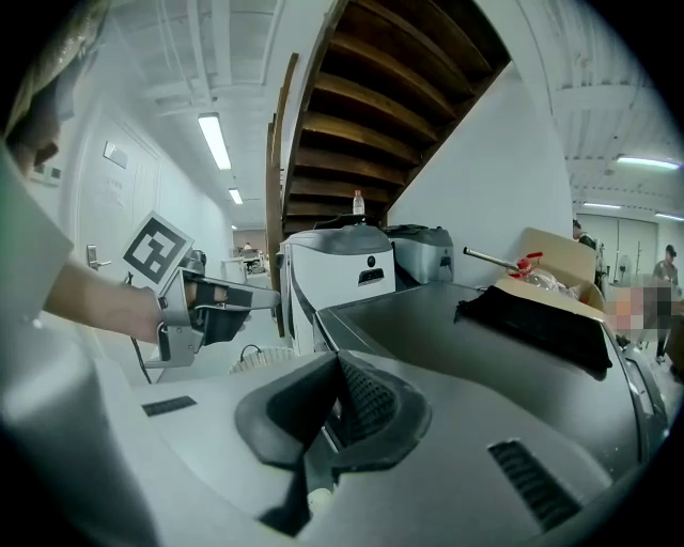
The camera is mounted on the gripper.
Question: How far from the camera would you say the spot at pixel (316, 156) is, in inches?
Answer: 42.7

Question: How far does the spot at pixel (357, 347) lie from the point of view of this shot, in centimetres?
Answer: 23.5

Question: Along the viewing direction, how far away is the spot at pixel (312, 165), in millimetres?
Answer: 1086

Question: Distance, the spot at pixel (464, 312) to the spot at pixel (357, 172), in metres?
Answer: 1.343

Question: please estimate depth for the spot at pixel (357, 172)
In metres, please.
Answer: 1.258

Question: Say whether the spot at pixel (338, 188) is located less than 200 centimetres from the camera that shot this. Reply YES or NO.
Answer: YES

